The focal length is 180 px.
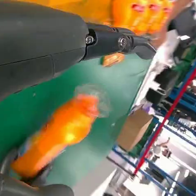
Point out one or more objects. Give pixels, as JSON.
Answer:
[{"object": "bottle", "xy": [59, 135]}]

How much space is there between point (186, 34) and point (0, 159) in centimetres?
93.1

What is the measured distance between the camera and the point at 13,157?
433 mm

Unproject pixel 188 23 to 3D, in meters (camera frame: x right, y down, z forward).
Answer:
(0.444, -0.364, 0.830)

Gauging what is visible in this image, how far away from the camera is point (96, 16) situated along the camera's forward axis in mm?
406

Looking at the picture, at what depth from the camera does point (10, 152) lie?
0.43m

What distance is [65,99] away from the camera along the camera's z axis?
49.9cm

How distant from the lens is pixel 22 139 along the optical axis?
0.44m

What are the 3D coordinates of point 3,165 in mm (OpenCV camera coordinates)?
(-223, 160, 422)

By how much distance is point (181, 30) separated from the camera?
834 mm

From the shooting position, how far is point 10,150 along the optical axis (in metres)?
0.43

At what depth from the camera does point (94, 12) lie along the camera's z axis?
39.3cm
